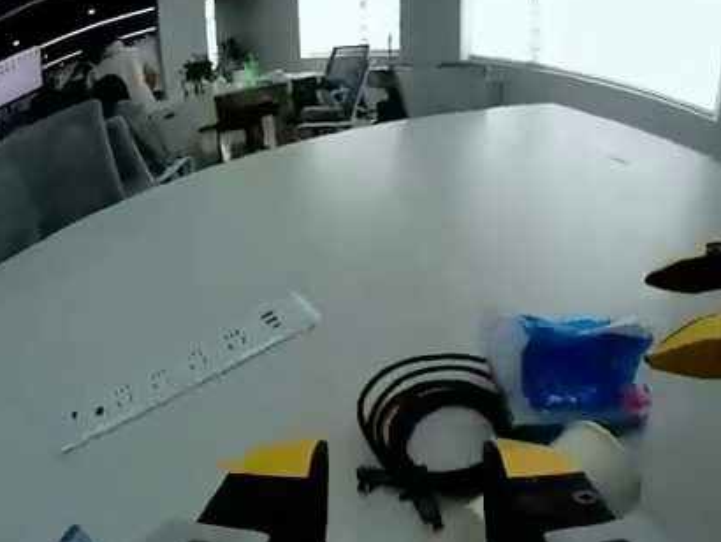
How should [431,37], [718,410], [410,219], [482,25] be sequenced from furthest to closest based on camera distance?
[431,37] > [482,25] > [410,219] > [718,410]

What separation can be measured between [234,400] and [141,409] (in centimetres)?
10.3

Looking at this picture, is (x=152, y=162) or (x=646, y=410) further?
(x=152, y=162)

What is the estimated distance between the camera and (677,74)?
3.640ft

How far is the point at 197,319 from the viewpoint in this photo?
0.39m

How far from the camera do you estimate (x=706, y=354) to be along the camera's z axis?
11.5 centimetres

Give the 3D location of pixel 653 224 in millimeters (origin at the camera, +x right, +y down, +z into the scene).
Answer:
(433, -71, 429)

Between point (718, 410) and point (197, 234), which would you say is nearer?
point (718, 410)

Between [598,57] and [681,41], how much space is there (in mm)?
503

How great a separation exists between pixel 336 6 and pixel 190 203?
3.47m

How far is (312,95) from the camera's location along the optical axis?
9.011 ft

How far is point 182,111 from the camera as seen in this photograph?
8.133 feet

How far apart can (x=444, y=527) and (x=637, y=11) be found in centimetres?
216.1

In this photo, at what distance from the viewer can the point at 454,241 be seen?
17.43 inches

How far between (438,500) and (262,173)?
676 mm

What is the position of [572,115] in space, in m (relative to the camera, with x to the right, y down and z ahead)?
(0.654, -0.502, 0.970)

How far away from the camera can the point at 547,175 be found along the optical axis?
0.59m

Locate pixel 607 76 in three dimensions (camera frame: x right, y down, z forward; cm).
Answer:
(126.3, -105.1, 145.8)

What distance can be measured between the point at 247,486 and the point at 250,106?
3.05 meters

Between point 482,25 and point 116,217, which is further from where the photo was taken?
point 482,25

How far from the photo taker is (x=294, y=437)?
261 millimetres

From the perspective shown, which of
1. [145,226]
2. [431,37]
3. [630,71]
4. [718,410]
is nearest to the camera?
[718,410]

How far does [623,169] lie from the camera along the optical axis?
597 millimetres
